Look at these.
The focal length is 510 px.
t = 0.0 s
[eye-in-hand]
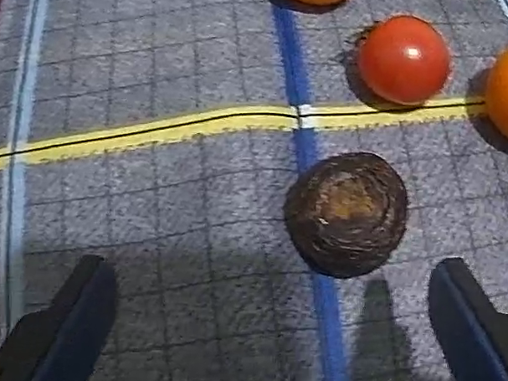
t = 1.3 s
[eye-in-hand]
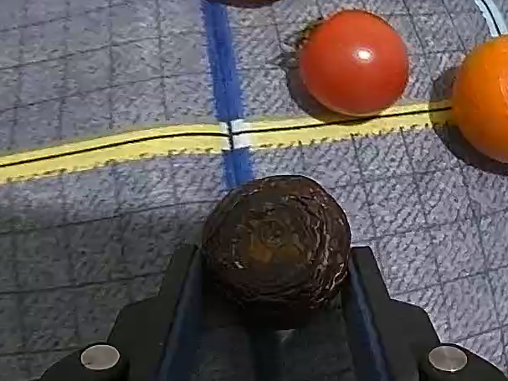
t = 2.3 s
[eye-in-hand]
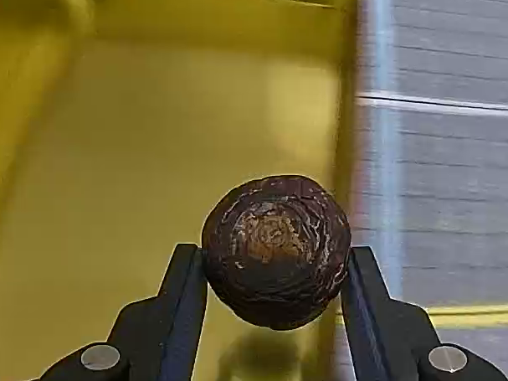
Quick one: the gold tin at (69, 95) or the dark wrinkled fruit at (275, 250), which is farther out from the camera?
gold tin
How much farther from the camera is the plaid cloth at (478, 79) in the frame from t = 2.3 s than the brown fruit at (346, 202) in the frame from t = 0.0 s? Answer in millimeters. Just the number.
120
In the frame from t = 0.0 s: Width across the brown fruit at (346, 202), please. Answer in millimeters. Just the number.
36
